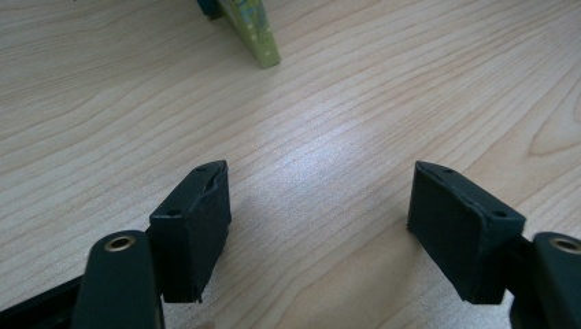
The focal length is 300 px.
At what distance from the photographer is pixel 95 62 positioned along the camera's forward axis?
146 millimetres

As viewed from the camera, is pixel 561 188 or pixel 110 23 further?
pixel 110 23

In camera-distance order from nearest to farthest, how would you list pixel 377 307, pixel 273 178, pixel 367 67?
1. pixel 377 307
2. pixel 273 178
3. pixel 367 67

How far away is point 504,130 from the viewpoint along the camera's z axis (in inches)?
4.91

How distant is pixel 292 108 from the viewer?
131mm

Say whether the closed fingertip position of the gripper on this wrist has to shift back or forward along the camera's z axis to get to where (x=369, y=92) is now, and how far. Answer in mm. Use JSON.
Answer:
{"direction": "forward", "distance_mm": 22}

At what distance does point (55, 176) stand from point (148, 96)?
0.049m

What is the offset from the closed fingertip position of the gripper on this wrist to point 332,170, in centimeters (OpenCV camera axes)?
(0.6, -0.5, 0.2)

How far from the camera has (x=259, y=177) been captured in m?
0.114

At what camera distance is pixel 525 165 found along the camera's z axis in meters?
0.117

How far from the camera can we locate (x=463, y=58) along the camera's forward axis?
0.147 metres

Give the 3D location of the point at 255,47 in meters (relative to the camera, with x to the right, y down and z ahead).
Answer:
(-0.016, -0.051, 0.129)

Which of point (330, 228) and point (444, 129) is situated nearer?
point (330, 228)

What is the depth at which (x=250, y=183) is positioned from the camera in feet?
0.372

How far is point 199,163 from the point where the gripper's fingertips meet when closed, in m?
0.047

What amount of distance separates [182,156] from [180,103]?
0.028m

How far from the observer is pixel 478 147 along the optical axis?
0.121 meters

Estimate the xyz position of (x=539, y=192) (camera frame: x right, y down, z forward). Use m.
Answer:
(0.093, 0.010, 0.111)

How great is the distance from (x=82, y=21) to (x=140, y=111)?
0.079 metres

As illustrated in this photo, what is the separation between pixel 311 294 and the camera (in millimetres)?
94

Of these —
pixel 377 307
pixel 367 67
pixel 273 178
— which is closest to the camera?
pixel 377 307

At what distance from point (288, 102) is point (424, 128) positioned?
0.059 m

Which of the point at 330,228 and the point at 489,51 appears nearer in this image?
the point at 330,228

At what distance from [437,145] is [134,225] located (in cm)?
12.0

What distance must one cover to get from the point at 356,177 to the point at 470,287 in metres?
0.058

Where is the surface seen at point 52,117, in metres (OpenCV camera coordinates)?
(-0.104, -0.021, 0.129)

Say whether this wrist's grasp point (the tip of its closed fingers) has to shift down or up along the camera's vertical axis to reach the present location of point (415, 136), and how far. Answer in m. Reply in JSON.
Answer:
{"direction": "up", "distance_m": 0.020}
